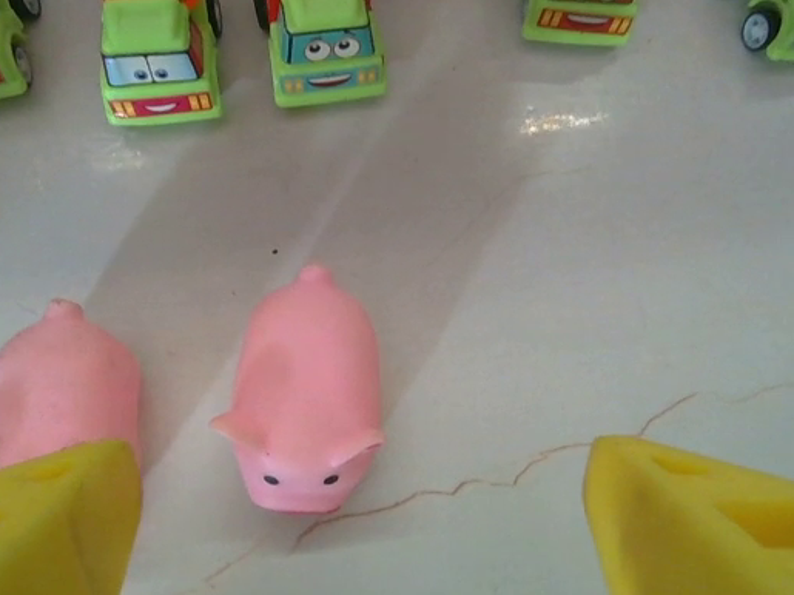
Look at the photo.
The orange-topped truck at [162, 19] won't move. To reach it, does the pink pig toy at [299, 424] go up or down in the image? up
Along the horizontal axis of the image, is the orange-topped truck left or right of the pink pig toy? left
I need to know whether the pink pig toy is too wide for fingers that open to 0.012m. Is it? Answer yes or no. yes
